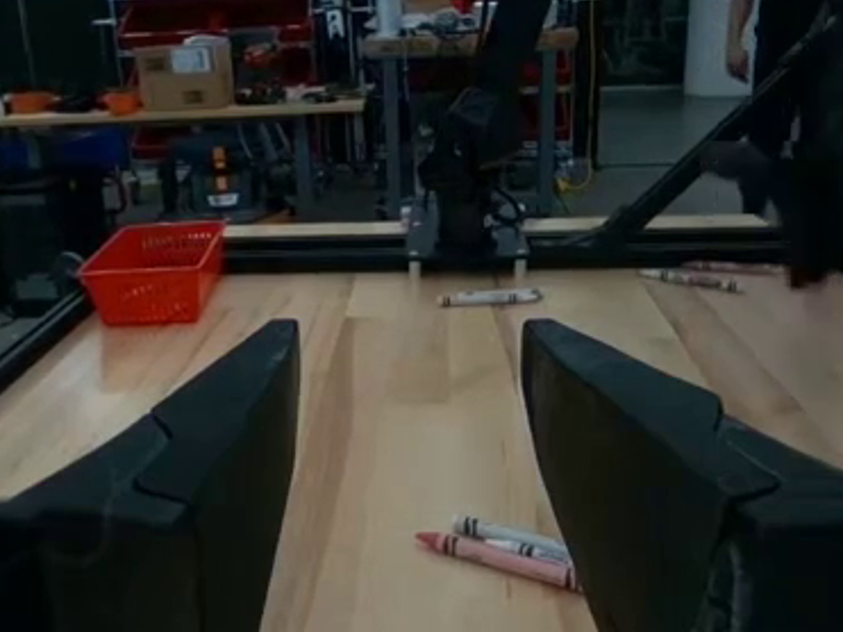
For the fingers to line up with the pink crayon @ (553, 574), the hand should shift 8 centimeters to the right.
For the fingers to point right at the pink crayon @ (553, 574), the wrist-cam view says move down.
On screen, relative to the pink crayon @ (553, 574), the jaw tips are higher.
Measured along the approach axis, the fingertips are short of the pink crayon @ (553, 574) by 18 centimeters.
